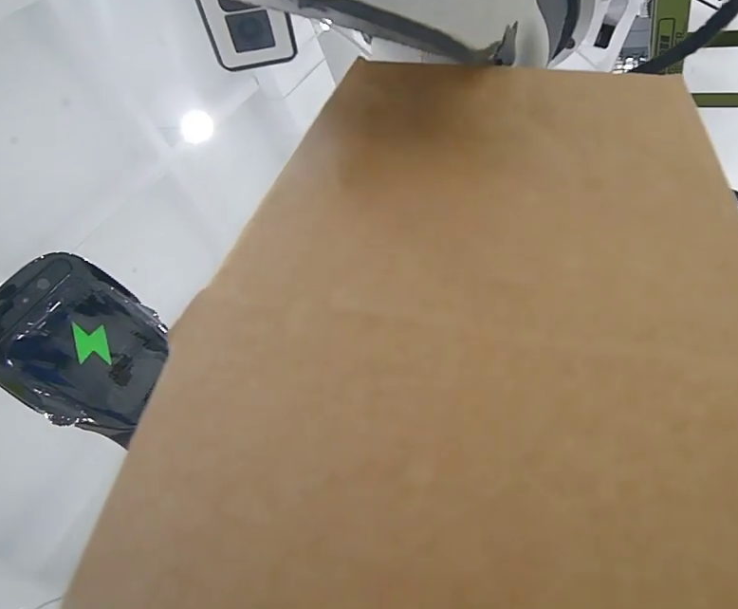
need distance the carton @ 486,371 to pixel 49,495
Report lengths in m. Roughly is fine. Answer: The distance is about 4.7 metres.
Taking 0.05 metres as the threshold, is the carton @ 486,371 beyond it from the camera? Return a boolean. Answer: True
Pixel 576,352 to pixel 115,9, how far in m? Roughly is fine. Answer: Around 4.7 metres.
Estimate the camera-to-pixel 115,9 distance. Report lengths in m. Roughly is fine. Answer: 3.5 metres or so.
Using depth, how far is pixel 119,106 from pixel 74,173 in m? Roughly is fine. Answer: Best guess: 0.6 metres.
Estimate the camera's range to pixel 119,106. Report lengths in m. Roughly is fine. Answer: 3.7 metres from the camera.
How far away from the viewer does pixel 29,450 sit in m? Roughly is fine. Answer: I'd say 3.7 metres.
